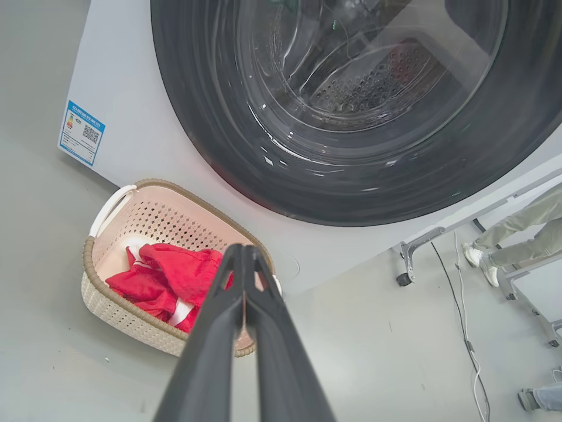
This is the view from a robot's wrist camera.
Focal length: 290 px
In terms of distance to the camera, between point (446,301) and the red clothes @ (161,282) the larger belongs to point (446,301).
